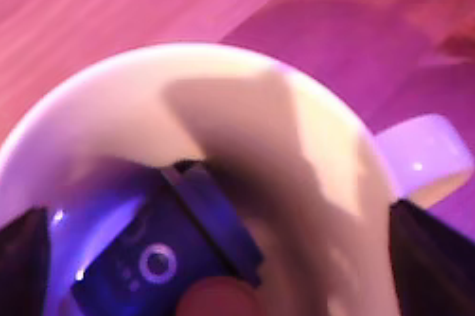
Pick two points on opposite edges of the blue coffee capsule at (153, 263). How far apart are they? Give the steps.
True size ≈ 4.4 cm
Endpoints: (81, 310), (234, 212)
Size in pixels = sqrt((234 - 81)^2 + (310 - 212)^2) = 182 px
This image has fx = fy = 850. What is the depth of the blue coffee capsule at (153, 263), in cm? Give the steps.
Depth = focal length * true size / size in pixels = 850 * 4.4 / 182 = 20.5 cm
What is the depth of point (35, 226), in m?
0.120
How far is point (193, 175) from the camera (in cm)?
20.7
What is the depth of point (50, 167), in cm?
17.7
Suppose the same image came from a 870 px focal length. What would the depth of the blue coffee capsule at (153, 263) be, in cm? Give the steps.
Depth = focal length * true size / size in pixels = 870 * 4.4 / 182 = 21.0 cm
